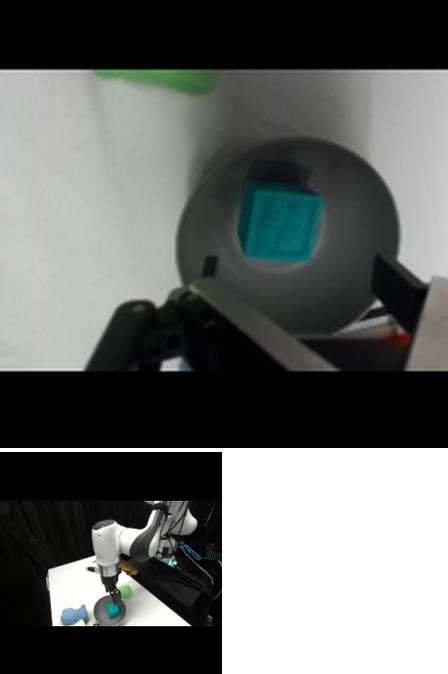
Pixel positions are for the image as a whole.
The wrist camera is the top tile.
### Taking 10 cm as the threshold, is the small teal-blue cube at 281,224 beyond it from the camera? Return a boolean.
true

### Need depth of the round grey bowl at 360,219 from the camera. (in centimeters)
Close to 23.2 cm.

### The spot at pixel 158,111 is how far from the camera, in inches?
Somewhere near 9.7 in.

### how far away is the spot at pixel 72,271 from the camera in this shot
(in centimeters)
The depth is 29.3 cm.

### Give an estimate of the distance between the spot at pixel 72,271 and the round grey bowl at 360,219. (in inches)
Roughly 10.7 in in a straight line.

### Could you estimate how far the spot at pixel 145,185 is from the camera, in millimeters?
That's 266 mm.

